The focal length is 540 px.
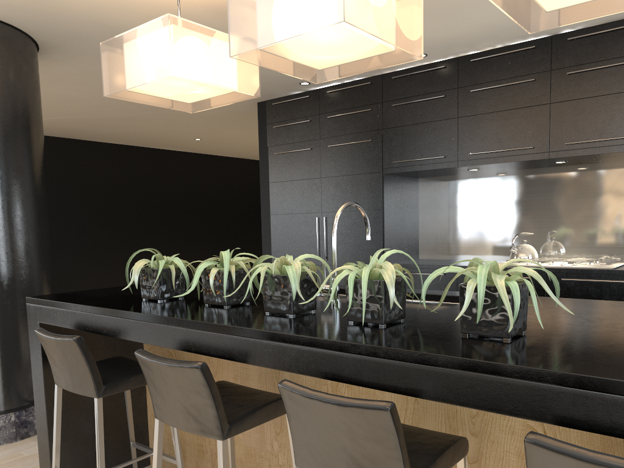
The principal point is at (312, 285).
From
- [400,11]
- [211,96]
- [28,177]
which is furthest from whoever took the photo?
[28,177]

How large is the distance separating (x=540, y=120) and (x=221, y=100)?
2.47 metres

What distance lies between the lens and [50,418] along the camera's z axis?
2.72 m

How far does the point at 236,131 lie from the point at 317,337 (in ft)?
21.4

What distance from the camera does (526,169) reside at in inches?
187

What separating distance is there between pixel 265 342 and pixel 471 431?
813mm

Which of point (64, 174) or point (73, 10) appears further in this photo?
point (64, 174)

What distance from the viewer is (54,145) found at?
755 cm

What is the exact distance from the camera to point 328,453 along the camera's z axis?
1.47m

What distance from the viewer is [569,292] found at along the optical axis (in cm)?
401

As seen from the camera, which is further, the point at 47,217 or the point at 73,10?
the point at 47,217

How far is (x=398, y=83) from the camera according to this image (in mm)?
4709

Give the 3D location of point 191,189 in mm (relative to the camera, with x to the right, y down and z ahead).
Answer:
(-2114, -1692, 9448)

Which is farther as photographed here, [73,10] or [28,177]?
[28,177]

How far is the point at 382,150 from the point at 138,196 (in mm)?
5075

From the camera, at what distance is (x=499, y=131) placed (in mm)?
4207

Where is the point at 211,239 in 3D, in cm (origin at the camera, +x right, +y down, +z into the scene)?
(-185, -84, 985)

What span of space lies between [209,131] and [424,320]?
6.35 meters

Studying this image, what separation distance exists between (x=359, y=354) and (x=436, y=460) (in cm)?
36

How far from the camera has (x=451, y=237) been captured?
5.28 metres

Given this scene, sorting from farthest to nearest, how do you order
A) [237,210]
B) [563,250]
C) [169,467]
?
1. [237,210]
2. [563,250]
3. [169,467]

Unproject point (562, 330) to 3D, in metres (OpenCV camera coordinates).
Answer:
(0.73, 0.13, 1.56)

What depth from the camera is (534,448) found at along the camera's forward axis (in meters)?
1.08
